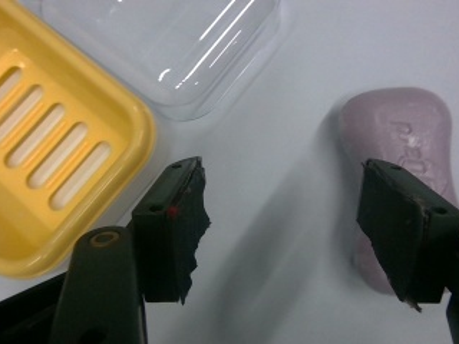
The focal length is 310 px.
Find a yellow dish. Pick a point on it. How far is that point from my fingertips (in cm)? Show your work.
Where the fingertips would meet: pixel (280, 192), depth ≈ 11.4 cm
Yellow dish: pixel (27, 144), depth ≈ 16.3 cm
Forward = object depth − fingertip depth = 16.3 − 11.4 = 4.9 cm
Right of the fingertips ≈ -12.9 cm
Down from the fingertips ≈ -2.2 cm
Distance = √(forward² + right² + down²) = √(4.9² + (-12.9)² + (-2.2)²) = 14.0 cm
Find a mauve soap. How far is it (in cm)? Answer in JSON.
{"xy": [398, 136], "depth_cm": 13.1}
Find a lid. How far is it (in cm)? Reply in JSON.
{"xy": [167, 43], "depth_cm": 18.0}
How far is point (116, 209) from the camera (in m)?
0.147
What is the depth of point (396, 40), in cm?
17.4
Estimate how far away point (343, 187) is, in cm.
16.1
